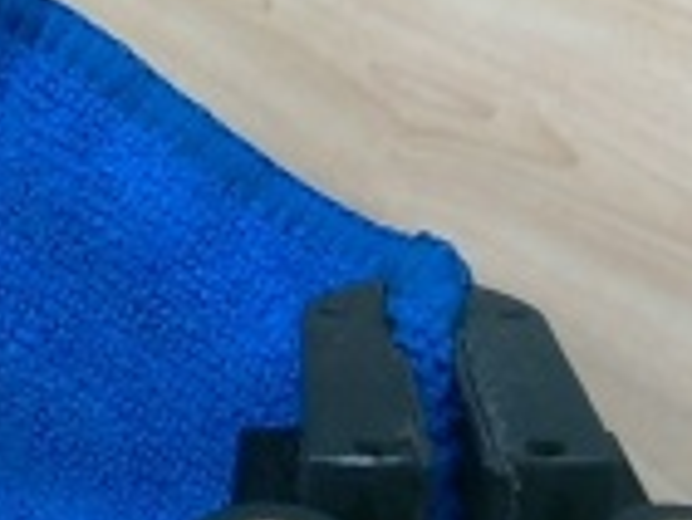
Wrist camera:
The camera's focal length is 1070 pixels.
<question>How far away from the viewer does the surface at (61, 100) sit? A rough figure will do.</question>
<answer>about 120 mm</answer>
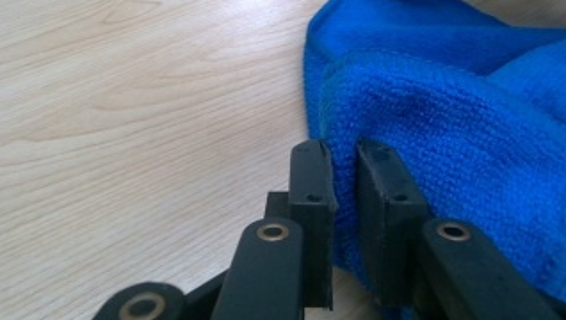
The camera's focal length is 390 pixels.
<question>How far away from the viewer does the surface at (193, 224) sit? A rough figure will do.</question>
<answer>about 148 mm</answer>
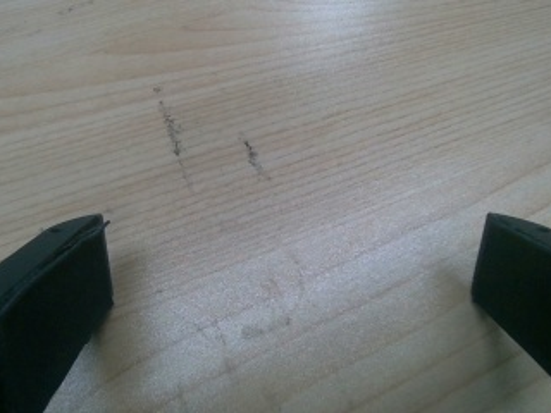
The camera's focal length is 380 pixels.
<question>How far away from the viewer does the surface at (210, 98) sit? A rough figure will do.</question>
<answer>about 125 mm</answer>
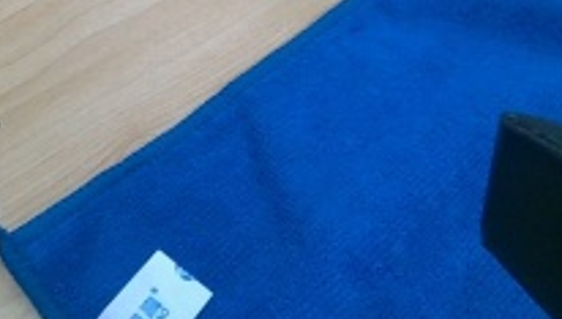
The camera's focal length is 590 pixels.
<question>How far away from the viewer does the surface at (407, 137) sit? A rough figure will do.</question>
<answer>about 213 mm</answer>
